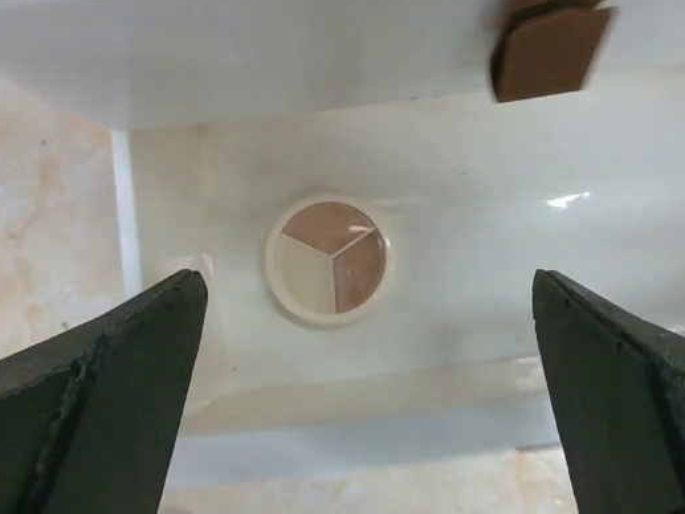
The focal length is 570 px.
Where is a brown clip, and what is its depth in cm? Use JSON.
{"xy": [553, 21], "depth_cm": 11.1}
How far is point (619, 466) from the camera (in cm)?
9.6
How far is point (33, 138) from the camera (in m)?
0.254
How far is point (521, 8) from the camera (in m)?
0.111
